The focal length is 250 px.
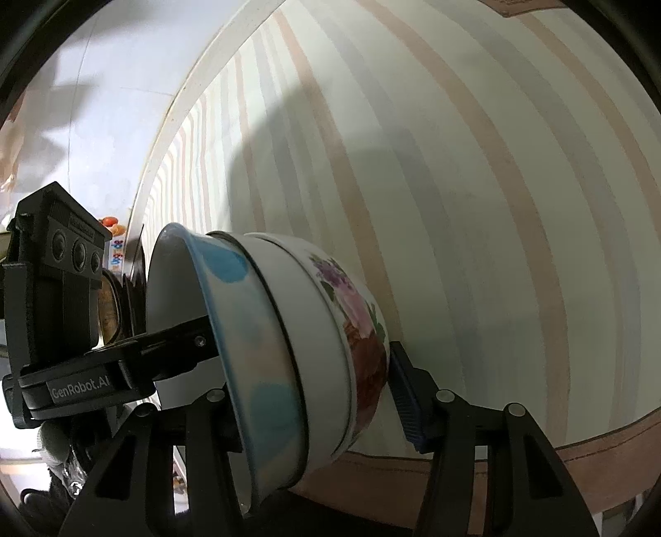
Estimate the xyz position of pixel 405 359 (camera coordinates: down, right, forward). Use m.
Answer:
(0.034, 0.031, 0.099)

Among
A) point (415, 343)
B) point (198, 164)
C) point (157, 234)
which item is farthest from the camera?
point (157, 234)

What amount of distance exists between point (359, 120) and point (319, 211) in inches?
2.25

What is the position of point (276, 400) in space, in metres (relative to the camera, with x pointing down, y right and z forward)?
(0.034, -0.015, 0.064)

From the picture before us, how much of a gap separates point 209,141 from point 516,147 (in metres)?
0.293

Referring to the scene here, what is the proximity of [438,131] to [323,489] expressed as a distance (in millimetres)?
257

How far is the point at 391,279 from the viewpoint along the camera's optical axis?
0.377 feet

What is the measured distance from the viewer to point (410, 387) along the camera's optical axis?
3.32 inches

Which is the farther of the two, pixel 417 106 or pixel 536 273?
pixel 417 106

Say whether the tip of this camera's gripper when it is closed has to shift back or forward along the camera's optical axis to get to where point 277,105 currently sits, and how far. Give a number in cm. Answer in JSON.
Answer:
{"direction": "forward", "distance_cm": 3.0}

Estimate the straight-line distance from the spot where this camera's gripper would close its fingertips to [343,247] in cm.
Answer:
5.3

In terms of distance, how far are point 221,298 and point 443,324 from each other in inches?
3.43

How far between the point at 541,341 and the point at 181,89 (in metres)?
0.454

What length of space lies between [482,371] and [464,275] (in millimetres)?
42

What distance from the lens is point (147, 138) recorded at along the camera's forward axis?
1.004 ft

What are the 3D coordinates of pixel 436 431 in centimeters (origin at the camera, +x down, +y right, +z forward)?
(4.7, 3.3, 6.4)

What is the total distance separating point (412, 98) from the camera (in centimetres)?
9.7

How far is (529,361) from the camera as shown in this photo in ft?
0.245

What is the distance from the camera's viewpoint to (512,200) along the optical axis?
7.7 centimetres

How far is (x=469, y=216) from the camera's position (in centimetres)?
8.9

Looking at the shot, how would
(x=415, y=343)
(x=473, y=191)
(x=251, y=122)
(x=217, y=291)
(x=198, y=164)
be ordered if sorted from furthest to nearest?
(x=198, y=164), (x=251, y=122), (x=415, y=343), (x=473, y=191), (x=217, y=291)

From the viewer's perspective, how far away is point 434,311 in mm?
103

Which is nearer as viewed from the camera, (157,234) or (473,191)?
(473,191)

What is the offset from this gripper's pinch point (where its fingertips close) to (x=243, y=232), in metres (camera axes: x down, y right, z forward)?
(-0.074, -0.070, 0.063)

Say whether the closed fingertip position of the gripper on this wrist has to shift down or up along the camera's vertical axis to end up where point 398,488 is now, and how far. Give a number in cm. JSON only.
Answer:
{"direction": "down", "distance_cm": 9.6}

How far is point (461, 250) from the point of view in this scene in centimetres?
9.3

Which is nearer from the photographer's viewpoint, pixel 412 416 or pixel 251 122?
pixel 412 416
